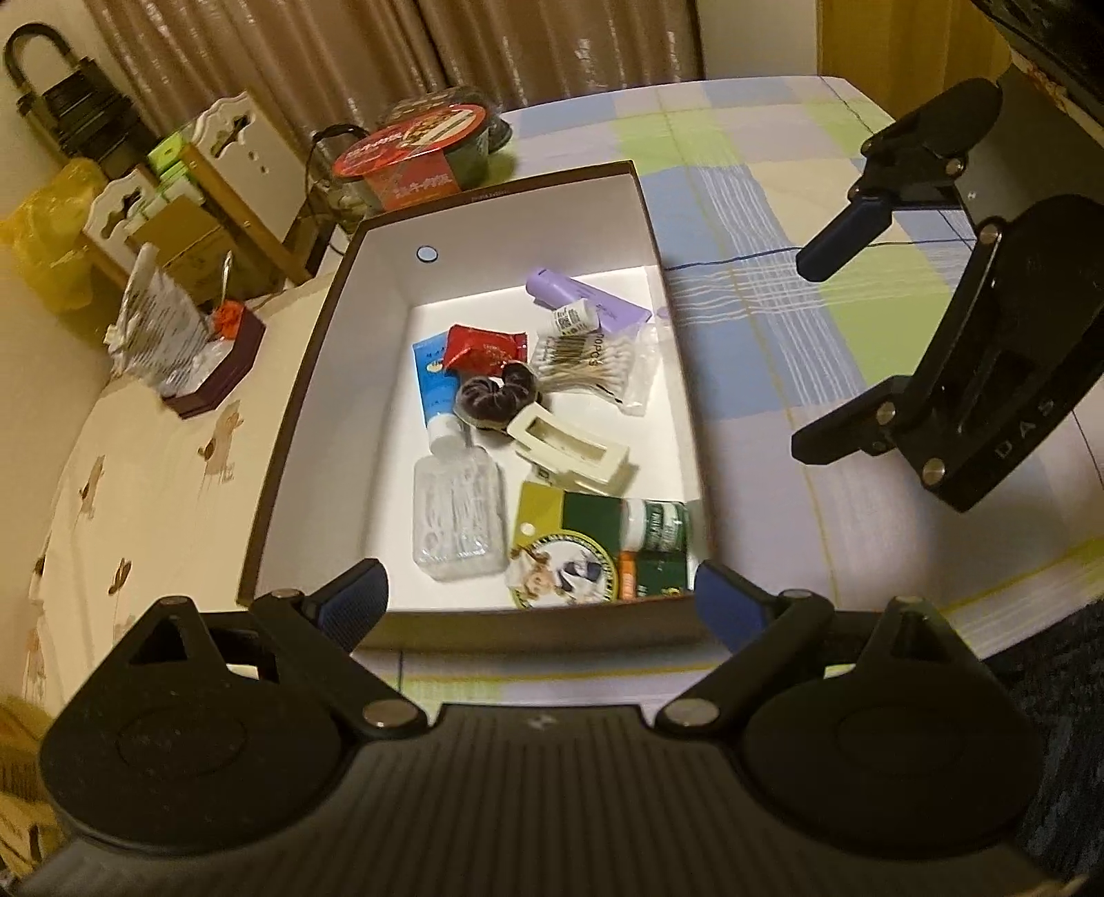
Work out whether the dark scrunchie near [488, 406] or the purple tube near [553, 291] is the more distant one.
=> I'd go with the purple tube.
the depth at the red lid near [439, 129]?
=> I'd say 52.7 cm.
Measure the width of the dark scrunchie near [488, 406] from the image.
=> 6.1 cm
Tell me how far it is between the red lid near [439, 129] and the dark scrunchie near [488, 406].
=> I get 40.0 cm.
